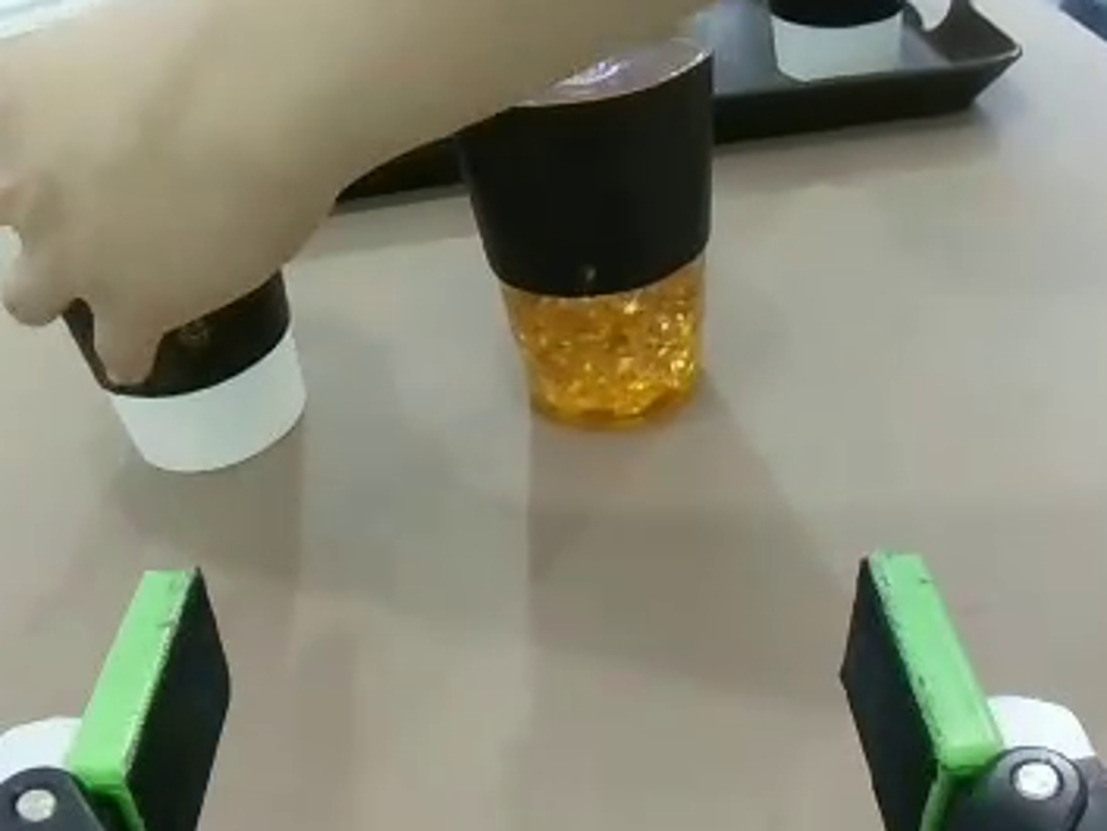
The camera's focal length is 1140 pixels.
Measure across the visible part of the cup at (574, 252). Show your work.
Physical span ≈ 6.1 cm
Endpoints: (497, 274), (708, 216)
Span in the image = √((708 - 497)² + (274 - 216)²) = 219 px
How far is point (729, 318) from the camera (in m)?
0.383
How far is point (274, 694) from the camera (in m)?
0.264
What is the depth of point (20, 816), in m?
0.085
